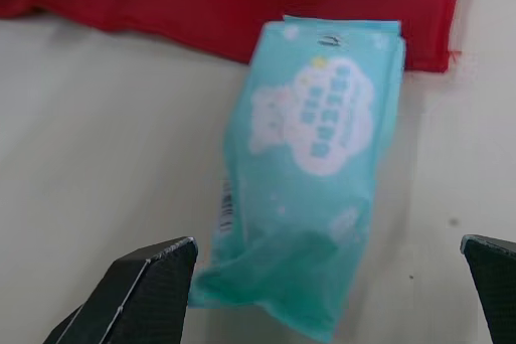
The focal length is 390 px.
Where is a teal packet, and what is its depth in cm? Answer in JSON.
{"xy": [310, 130], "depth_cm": 10.8}
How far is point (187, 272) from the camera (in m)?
0.095
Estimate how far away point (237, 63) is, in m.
0.155
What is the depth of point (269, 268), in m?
0.102
